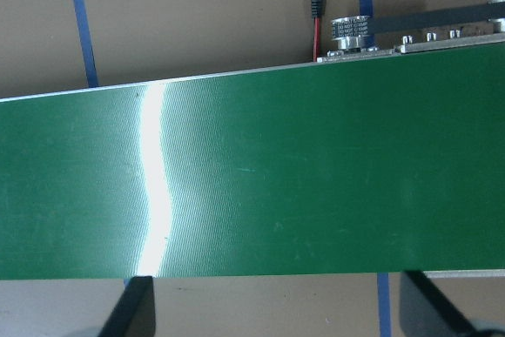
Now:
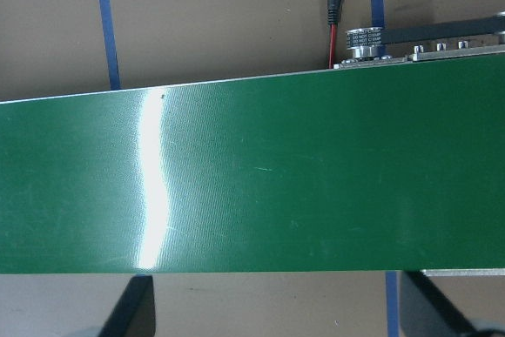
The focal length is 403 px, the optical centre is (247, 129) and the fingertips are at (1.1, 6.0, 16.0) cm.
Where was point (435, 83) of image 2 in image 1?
[425, 76]
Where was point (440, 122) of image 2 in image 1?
[430, 118]
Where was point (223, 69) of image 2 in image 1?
[204, 62]
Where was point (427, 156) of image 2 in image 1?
[417, 154]
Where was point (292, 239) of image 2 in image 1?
[278, 241]
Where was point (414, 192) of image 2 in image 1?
[403, 191]
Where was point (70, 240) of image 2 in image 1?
[49, 246]
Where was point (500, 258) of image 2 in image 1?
[493, 258]
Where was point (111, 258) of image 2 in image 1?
[90, 263]
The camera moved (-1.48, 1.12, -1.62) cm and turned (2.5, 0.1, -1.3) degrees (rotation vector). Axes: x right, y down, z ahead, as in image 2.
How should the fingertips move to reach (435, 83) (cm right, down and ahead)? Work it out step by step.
In image 1: (425, 76)
Lens distortion: small
With the camera's turn undone = (425, 76) rotated by (-2.5, -0.1, 1.3) degrees = (424, 98)
Disparity in y = 98 - 83 = 15 px
Pixels from centre = 98 - 129 = -31 px
Depth = (focal length × move down - pixels from centre × move ahead) / disparity = (403 × 1.12 - (-31) × (-1.62)) / 15 = (451.36 - 50.22) / 15 = 401.14 / 15 = 26.7 cm
Right of the camera = (x - centre x) × depth / focal length = (435 - 247) × 26.7 / 403 = 12.5 cm
Down from the camera = (y - centre y) × depth / focal length = (83 - 129) × 26.7 / 403 = -3.0 cm
From the fingertips = (right, down, depth) - fingertips = (12.5, -3.0, 26.7) - (1.1, 6.0, 16.0) = (11.4, -9.0, 10.7) cm
Between the fingers? no
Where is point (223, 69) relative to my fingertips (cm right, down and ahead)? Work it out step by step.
In image 1: (204, 62)
Lens distortion: small
With the camera's turn undone = (204, 62) rotated by (-2.5, -0.1, 1.3) degrees = (205, 79)
Disparity in x = 205 - 223 = -18 px
Pixels from centre = 205 - 247 = -42 px
Depth = (focal length × move right - pixels from centre × move ahead) / disparity = (403 × (-1.48) - (-42) × (-1.62)) / (-18) = (-596.44 - 68.04) / (-18) = -664.48 / (-18) = 36.9 cm
Right of the camera = (x - centre x) × depth / focal length = (223 - 247) × 36.9 / 403 = -2.2 cm
Down from the camera = (y - centre y) × depth / focal length = (69 - 129) × 36.9 / 403 = -5.5 cm
From the fingertips = (right, down, depth) - fingertips = (-2.2, -5.5, 36.9) - (1.1, 6.0, 16.0) = (-3.3, -11.5, 20.9) cm
Between the fingers? no
